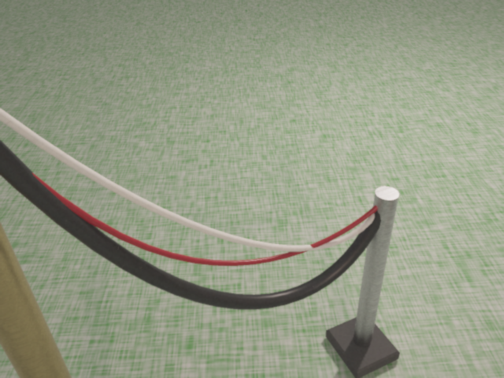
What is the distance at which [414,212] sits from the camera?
0.69 metres

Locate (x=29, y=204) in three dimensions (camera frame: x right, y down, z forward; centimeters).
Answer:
(-35.9, 2.5, 73.9)

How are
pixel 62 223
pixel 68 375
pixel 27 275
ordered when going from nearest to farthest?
pixel 62 223, pixel 68 375, pixel 27 275

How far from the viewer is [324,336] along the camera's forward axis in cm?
51.4

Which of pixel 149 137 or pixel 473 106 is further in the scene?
pixel 473 106

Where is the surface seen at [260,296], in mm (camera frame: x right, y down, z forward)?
(7, 89, 377)

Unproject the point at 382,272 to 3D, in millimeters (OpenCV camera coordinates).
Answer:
(120, 76, 420)

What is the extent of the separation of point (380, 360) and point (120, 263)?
31.0 cm

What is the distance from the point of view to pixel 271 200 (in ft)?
2.38

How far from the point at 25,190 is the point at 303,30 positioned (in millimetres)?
1338

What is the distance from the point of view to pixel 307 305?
1.809 ft

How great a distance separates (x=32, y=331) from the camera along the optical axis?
281 millimetres

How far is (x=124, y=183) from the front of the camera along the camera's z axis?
0.78 metres

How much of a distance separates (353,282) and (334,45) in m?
0.92

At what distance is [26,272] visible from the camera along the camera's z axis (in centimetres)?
61.2

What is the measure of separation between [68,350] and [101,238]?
0.988 ft

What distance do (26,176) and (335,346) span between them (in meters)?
0.37

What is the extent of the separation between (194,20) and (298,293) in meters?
1.39

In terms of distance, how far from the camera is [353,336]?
495 millimetres

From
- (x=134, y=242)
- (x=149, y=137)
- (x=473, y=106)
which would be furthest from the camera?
(x=473, y=106)

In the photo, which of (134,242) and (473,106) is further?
(473,106)

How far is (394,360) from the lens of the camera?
1.586ft
